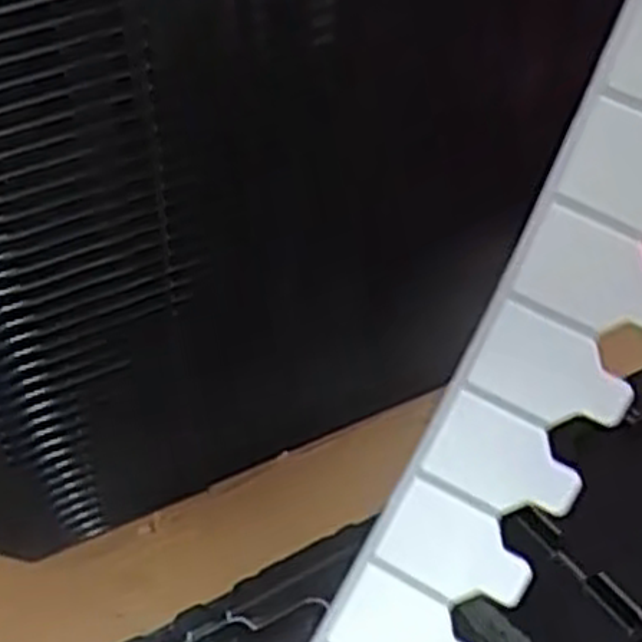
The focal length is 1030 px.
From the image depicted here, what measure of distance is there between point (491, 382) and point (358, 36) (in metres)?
0.237

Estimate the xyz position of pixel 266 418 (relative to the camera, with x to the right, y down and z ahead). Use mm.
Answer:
(-33, 58, 599)

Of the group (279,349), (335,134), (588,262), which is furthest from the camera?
(279,349)

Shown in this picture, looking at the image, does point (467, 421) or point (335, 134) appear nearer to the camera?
point (467, 421)

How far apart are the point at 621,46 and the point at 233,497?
34.0 centimetres

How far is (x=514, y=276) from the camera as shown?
0.200 meters

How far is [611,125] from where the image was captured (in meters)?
0.185

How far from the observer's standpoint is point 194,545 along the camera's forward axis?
17.99 inches

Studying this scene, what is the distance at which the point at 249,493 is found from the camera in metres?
0.480

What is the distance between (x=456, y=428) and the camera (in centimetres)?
20.8

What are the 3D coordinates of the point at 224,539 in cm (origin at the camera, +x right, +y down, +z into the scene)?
(-4.3, 9.8, 45.3)

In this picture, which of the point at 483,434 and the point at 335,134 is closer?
the point at 483,434

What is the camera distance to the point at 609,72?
7.17 inches

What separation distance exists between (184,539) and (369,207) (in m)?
0.179

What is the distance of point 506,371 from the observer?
20.4 centimetres

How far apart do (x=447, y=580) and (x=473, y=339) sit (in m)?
0.048

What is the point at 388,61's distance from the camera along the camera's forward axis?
427mm

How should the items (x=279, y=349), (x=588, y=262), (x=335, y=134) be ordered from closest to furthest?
(x=588, y=262) → (x=335, y=134) → (x=279, y=349)

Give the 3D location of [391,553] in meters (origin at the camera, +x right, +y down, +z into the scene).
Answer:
(0.014, 0.048, 0.209)

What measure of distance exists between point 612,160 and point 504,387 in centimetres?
4.7

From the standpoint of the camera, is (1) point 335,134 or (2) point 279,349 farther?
(2) point 279,349

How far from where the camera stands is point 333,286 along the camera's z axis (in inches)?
20.91

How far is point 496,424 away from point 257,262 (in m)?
0.314
